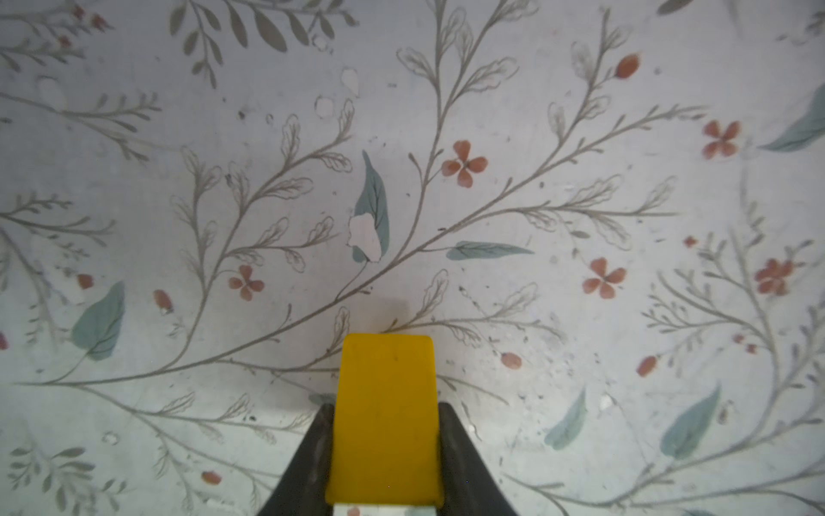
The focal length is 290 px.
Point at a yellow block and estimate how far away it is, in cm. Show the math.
Pixel: (385, 470)
Opposite edges: (334, 418), (438, 421)
Size in pixels = sqrt((438 - 334)^2 + (421 - 418)^2) = 104 px
Physical size: about 3.0 cm
Distance from the camera = focal length * physical size / size in pixels = 290 * 3.0 / 104 = 8.4 cm
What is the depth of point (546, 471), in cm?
11.5
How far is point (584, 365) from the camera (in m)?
0.108
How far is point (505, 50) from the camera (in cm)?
9.3
